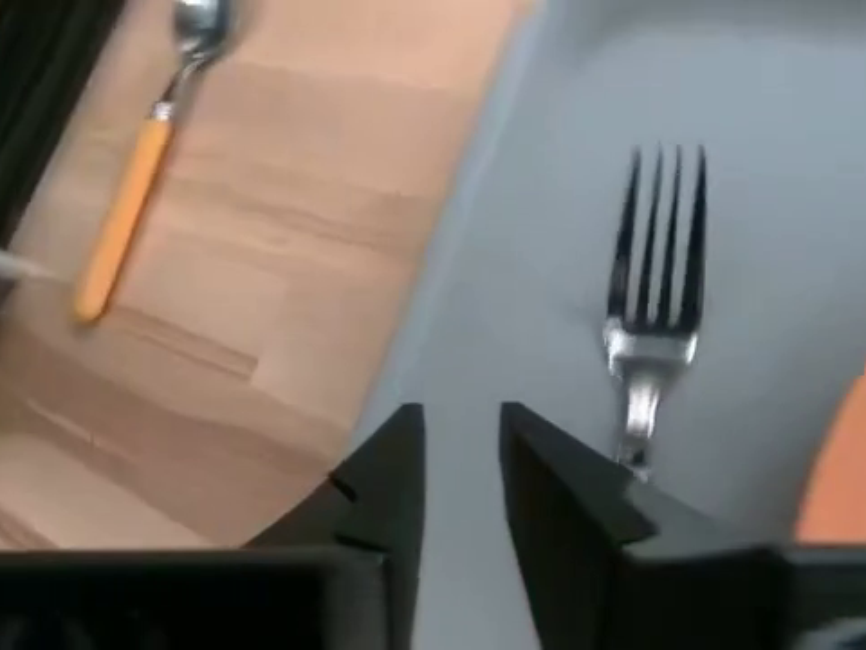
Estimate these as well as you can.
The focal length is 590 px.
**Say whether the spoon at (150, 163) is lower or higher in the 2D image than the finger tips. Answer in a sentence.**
The spoon at (150, 163) is higher in the 2D image.

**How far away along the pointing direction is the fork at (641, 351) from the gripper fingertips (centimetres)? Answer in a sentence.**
The fingertips would draw level with the fork at (641, 351) after a forward move of 6.4 centimetres.

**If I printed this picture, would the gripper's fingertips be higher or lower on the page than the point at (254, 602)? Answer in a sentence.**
The gripper's fingertips are higher in the picture.

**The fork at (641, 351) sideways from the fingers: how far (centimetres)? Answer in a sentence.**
To be in line with the fork at (641, 351), the fingertips should slide 5.6 centimetres to the right.

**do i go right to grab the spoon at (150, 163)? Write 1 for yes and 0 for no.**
0

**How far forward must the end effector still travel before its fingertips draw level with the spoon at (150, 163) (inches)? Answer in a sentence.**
In the pointing direction, the distance still to close between the jaws and the spoon at (150, 163) is 6.8 inches.

